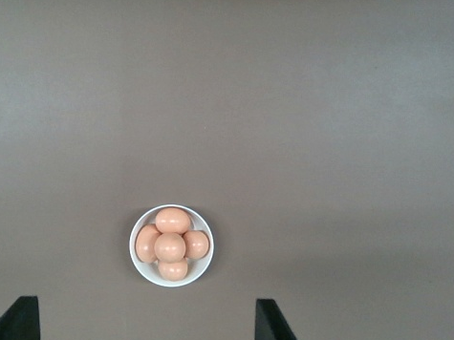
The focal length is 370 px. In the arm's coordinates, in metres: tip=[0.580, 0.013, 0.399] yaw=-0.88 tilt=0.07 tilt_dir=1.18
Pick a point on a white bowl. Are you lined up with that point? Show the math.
White bowl: at (198, 265)
Where the gripper would land: (174, 197)
Offset right in the picture ≈ 0.034 m
Offset up in the picture ≈ -0.097 m
Picture right, in the arm's axes = (cos(yaw), sin(yaw)) = (cos(-0.88), sin(-0.88)) = (0.637, -0.771)
Picture up, in the arm's axes = (-sin(yaw), cos(yaw)) = (0.771, 0.637)
Move = offset right · picture right + offset up · picture up = 0.034 · (0.637, -0.771) + (-0.097) · (0.771, 0.637) = (-0.053, -0.088) m
Goal = tip + move = (0.580, 0.013) + (-0.053, -0.088) = (0.527, -0.075) m
Length of the move = √((-0.053)² + (-0.088)²) = 0.103 m
Lined up (within 0.02 m)? 0.103 ≥ 0.02, so no
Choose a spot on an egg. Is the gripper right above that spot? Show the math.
Egg: at (170, 246)
Where the gripper would land: (174, 197)
Offset right in the picture ≈ -0.005 m
Offset up in the picture ≈ -0.061 m
Picture right, in the arm's axes = (cos(yaw), sin(yaw)) = (cos(-0.88), sin(-0.88)) = (0.637, -0.771)
Picture up, in the arm's axes = (-sin(yaw), cos(yaw)) = (0.771, 0.637)
Move = offset right · picture right + offset up · picture up = -0.005 · (0.637, -0.771) + (-0.061) · (0.771, 0.637) = (-0.050, -0.035) m
Goal = tip + move = (0.580, 0.013) + (-0.050, -0.035) = (0.530, -0.022) m
Length of the move = √((-0.050)² + (-0.035)²) = 0.061 m
Lined up (within 0.02 m)? 0.061 ≥ 0.02, so no
